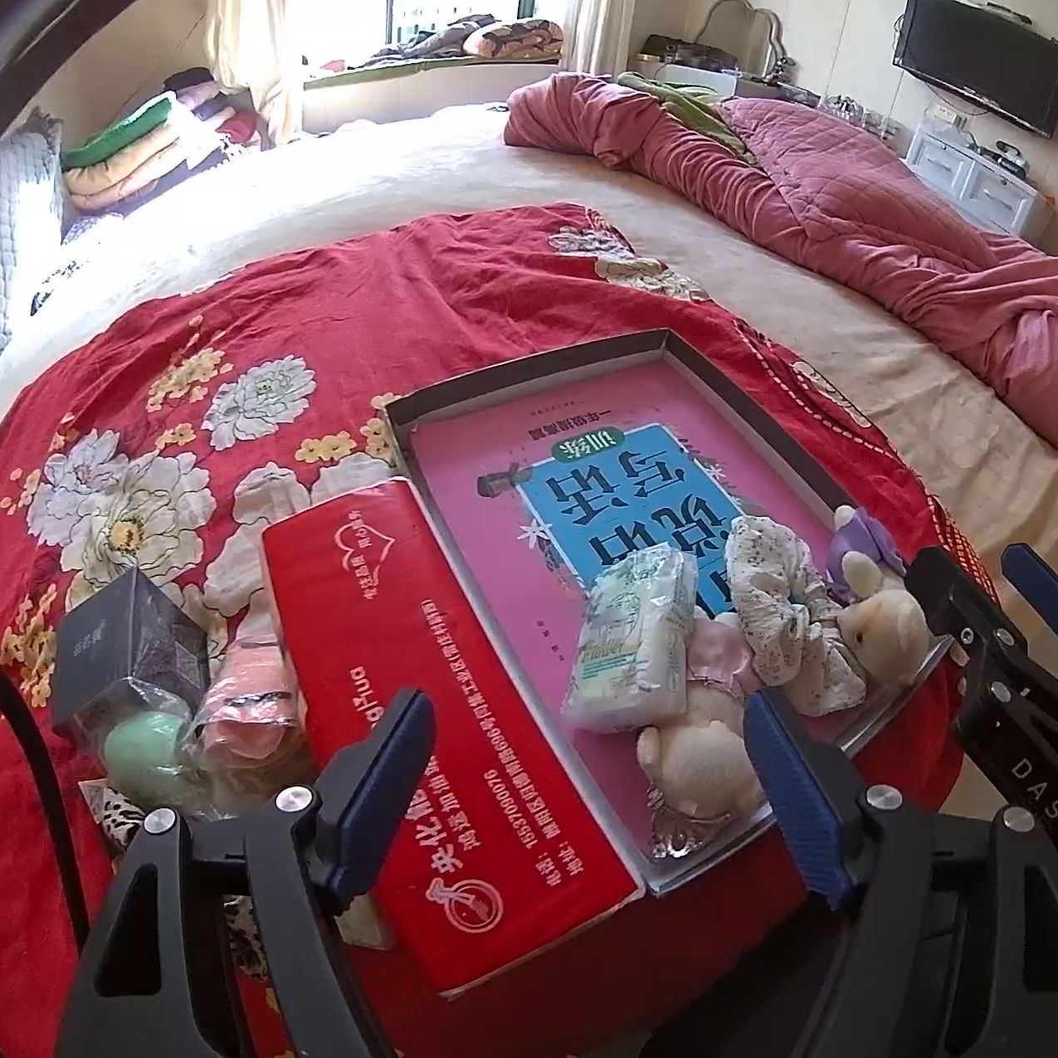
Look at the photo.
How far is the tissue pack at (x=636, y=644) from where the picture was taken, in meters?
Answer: 0.201 meters
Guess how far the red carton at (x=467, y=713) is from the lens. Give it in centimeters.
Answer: 14.7 centimeters
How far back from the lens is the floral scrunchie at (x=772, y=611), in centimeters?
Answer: 21.6 centimeters
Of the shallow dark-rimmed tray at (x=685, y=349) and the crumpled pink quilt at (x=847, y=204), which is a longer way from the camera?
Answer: the crumpled pink quilt
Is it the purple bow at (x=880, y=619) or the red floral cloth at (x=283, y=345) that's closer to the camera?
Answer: the purple bow
